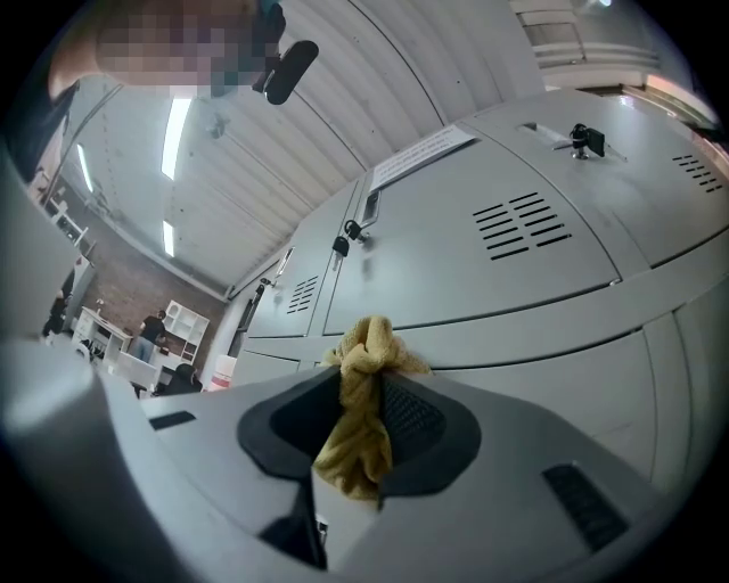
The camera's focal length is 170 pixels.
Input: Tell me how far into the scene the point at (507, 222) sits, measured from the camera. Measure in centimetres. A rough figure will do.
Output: 11 centimetres
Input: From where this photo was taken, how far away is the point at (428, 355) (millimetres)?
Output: 110 millimetres
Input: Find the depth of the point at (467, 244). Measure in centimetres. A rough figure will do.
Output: 13 centimetres
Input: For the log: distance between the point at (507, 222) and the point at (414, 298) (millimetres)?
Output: 104 millimetres
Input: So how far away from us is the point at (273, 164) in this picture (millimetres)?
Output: 1300 millimetres
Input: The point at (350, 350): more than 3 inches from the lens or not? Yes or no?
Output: yes
